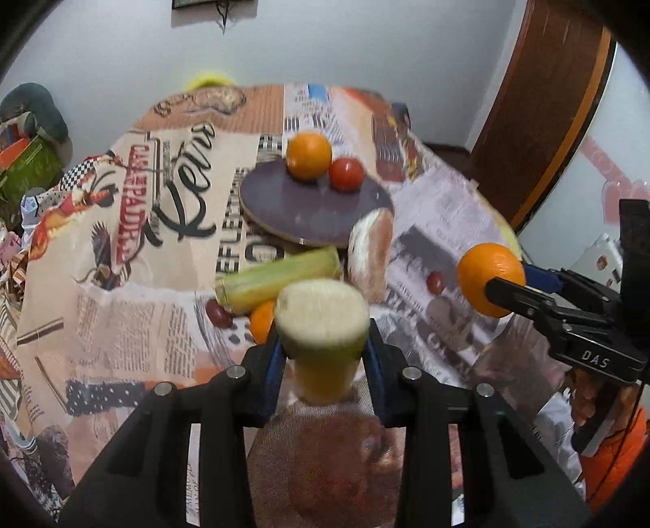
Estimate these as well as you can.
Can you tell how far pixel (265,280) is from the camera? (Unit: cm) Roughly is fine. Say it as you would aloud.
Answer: Twenty centimetres.
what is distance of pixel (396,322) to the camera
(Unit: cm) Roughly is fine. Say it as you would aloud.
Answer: Twenty-two centimetres.
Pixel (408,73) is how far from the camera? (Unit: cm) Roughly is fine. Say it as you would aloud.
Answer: One hundred twenty centimetres.
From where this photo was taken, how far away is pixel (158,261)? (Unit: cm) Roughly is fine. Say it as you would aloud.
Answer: Twenty-two centimetres.
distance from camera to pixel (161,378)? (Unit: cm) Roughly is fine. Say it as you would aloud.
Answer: Fifteen centimetres.
